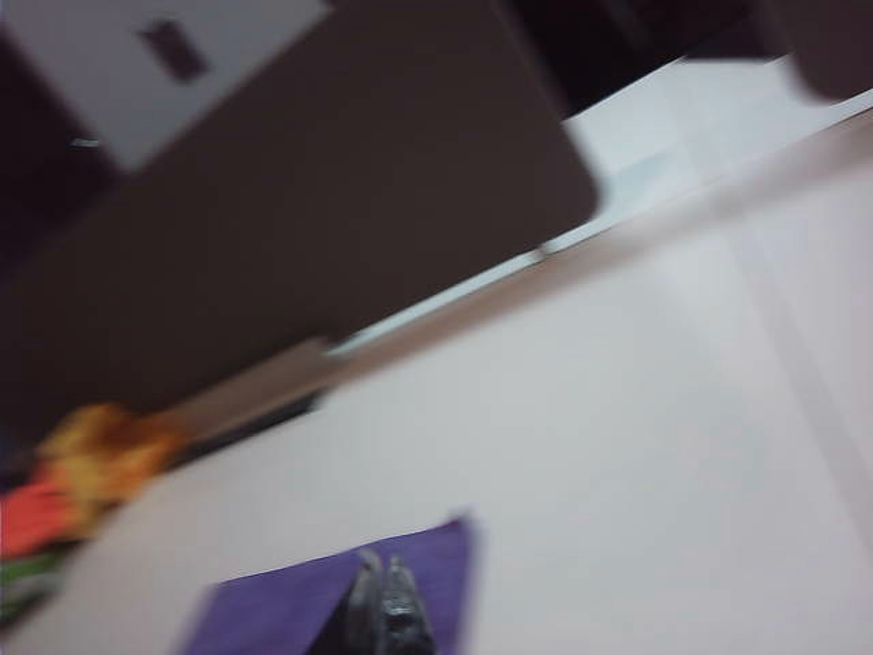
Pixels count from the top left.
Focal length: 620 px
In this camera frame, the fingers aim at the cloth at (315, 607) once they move down.
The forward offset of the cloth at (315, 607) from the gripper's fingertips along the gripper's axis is 21 centimetres.
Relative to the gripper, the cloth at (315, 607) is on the left.
